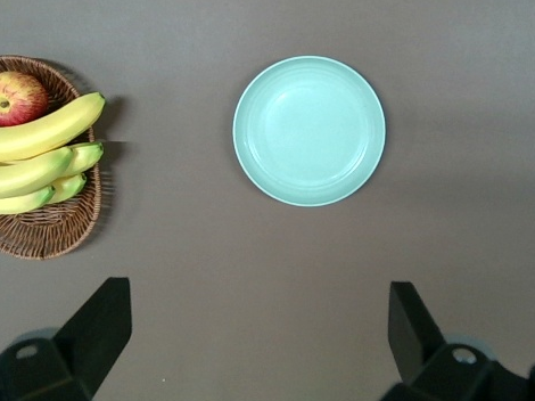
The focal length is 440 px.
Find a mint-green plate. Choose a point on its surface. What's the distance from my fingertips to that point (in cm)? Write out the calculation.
Where the fingertips would meet: at (260, 306), depth ~ 16.4 cm
Mint-green plate: at (309, 116), depth ~ 59.4 cm
Forward = object depth - fingertip depth = 59.4 - 16.4 = 43.0 cm
Right of the fingertips ~ 3.8 cm
Down from the fingertips ~ -9.3 cm
Total distance = sqrt(forward**2 + right**2 + down**2) = sqrt(43.0**2 + 3.8**2 + (-9.3)**2) = 44.2 cm
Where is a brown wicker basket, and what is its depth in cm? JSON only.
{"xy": [42, 234], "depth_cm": 62.6}
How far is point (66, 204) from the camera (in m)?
0.62
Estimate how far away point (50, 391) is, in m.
0.08
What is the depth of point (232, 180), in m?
0.62
